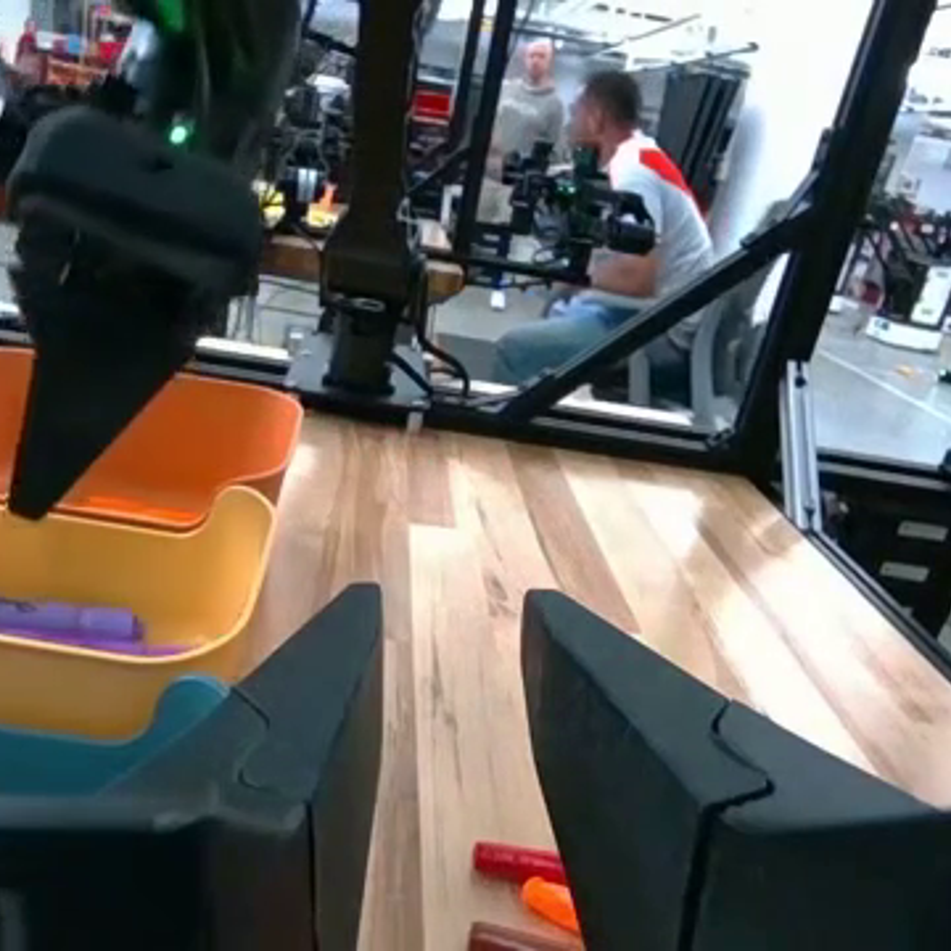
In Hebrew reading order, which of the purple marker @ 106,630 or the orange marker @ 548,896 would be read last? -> the purple marker
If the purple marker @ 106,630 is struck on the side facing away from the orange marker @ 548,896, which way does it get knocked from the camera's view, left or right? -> right
